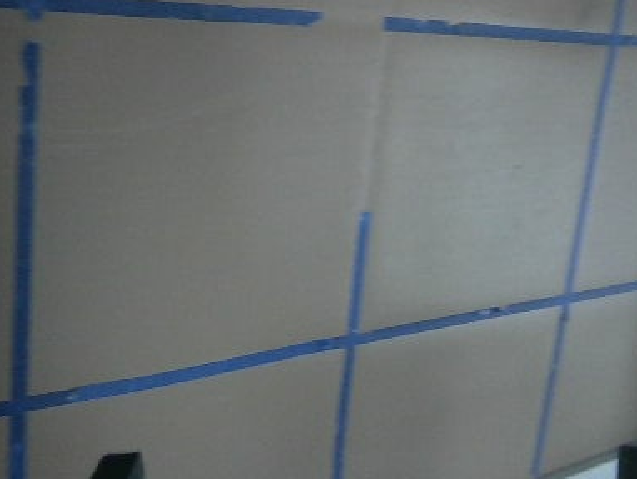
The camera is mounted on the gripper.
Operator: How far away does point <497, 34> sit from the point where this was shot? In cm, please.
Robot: 58.5 centimetres
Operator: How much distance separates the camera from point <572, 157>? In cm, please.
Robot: 68.0 centimetres
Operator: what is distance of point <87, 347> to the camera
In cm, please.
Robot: 48.2 centimetres
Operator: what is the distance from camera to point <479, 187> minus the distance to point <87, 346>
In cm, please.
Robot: 14.9 centimetres
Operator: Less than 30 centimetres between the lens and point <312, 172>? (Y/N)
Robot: N
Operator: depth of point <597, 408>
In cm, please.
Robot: 80.3 centimetres
